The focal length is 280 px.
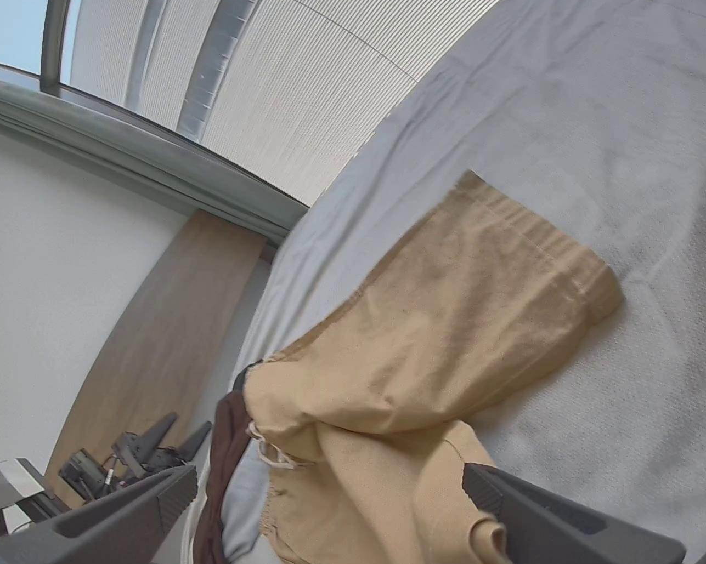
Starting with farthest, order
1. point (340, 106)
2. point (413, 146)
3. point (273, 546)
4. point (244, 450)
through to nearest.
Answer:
point (340, 106) → point (413, 146) → point (244, 450) → point (273, 546)

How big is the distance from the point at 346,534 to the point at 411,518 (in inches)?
4.16

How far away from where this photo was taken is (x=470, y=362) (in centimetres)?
17.6

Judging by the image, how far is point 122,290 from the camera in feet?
3.079

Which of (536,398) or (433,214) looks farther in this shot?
(433,214)

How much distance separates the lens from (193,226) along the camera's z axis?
4.046 feet

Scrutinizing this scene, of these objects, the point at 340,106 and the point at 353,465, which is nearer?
the point at 353,465

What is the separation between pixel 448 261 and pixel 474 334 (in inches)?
3.97

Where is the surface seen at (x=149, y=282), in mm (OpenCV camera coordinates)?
(-805, -22, 969)

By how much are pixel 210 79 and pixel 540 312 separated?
4.592ft

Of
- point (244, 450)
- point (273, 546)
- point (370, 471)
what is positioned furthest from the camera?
point (244, 450)

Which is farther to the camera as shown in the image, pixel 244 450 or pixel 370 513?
pixel 244 450

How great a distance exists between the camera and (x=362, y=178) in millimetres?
742

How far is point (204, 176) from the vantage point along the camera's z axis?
3.764ft

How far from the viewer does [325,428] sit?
0.718ft

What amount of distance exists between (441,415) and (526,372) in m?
0.061

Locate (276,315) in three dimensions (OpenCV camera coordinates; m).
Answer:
(-0.218, 0.092, 0.782)

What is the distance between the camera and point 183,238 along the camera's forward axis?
46.01 inches

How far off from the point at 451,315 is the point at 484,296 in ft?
0.096

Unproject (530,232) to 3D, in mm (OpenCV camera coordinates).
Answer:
(139, -42, 206)

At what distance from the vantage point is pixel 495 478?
70 millimetres

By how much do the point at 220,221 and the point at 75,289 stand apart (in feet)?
2.404

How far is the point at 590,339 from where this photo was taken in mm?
134
